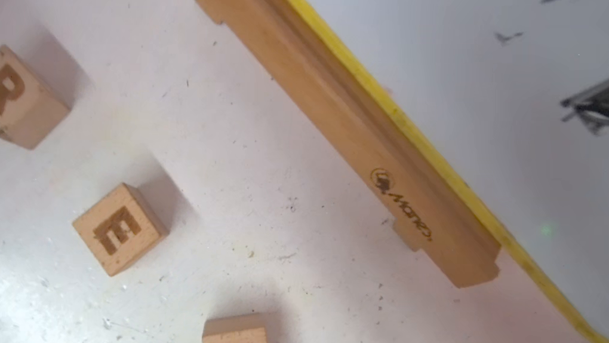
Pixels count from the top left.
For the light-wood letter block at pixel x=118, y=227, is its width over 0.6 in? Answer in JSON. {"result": true}
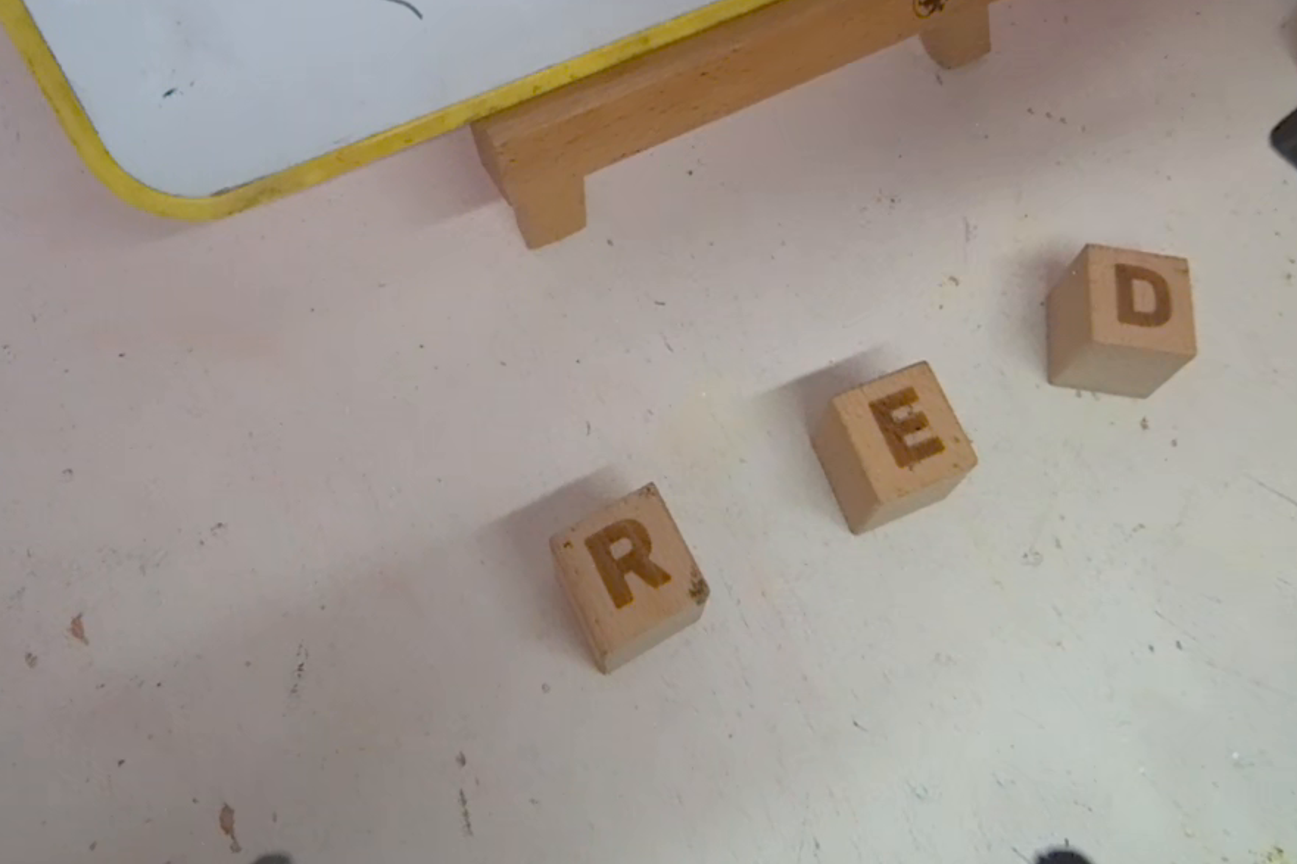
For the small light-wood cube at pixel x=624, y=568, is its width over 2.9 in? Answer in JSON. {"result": false}
